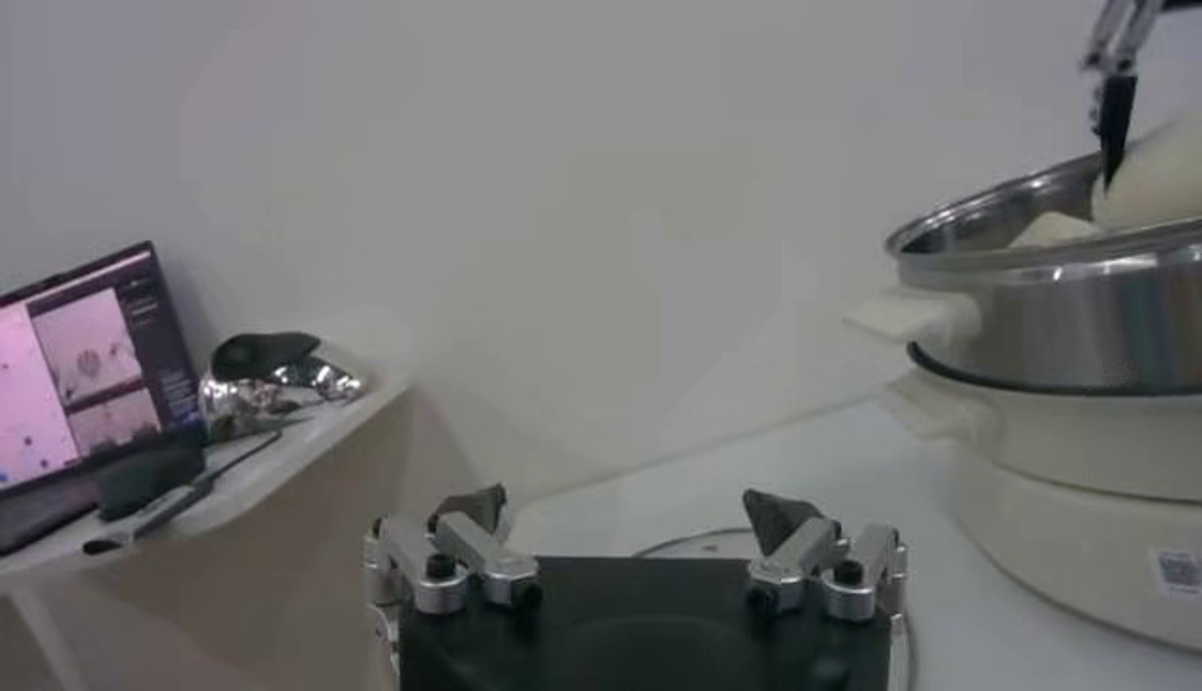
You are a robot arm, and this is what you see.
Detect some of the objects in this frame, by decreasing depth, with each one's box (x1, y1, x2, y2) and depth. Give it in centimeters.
laptop: [0, 242, 205, 554], 75.4 cm
silver black shiny object: [199, 344, 366, 441], 69.8 cm
black handheld tool: [83, 430, 282, 556], 43.3 cm
white electric steamer pot: [849, 156, 1202, 650], 28.3 cm
silver black shiny object: [886, 156, 1202, 394], 26.0 cm

